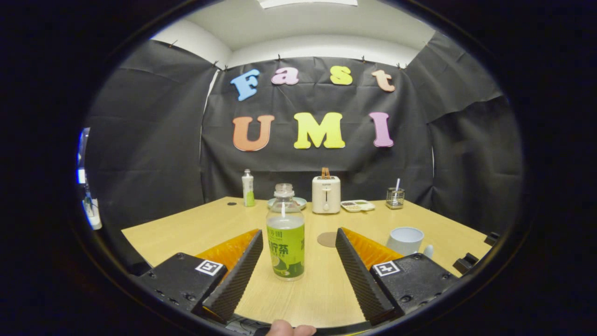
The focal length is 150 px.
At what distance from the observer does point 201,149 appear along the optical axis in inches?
34.57

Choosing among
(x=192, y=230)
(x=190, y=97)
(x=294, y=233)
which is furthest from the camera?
(x=190, y=97)

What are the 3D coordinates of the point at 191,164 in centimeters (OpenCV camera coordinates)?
(-73.9, -4.6, 79.4)

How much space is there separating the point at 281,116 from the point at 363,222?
87.7 centimetres

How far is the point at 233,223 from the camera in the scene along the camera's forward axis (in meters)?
0.465

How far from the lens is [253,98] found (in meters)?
0.960

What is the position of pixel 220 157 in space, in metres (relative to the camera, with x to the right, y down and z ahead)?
(-0.545, -0.103, 0.892)

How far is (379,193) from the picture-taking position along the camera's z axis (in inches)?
35.30

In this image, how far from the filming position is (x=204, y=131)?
875mm

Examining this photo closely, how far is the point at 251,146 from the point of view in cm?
94.1

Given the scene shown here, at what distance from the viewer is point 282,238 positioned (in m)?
0.183

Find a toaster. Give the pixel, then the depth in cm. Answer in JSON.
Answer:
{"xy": [326, 194], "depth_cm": 59.0}

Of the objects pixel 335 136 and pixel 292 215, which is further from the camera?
pixel 335 136

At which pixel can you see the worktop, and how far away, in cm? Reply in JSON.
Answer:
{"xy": [186, 224], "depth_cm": 37.5}

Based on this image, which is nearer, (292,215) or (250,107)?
(292,215)

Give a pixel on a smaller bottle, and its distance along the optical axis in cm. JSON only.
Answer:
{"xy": [248, 187], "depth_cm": 69.0}

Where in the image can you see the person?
(291,330)

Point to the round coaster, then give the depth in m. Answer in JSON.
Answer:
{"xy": [327, 239], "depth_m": 0.370}

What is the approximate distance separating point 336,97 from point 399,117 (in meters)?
0.505

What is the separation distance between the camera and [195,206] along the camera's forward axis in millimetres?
787

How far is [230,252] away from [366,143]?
3.226 feet

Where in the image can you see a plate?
(301, 203)

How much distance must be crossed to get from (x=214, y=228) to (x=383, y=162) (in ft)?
3.307
